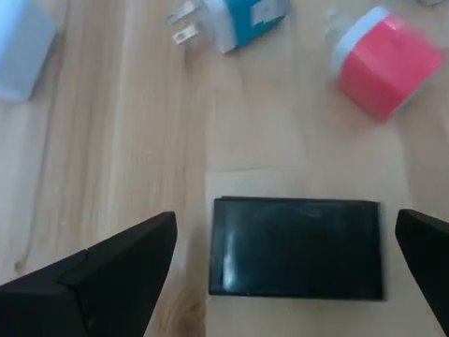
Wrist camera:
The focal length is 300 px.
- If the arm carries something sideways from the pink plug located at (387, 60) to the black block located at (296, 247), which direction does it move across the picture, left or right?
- Left
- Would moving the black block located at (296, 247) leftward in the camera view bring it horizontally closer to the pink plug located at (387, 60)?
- No
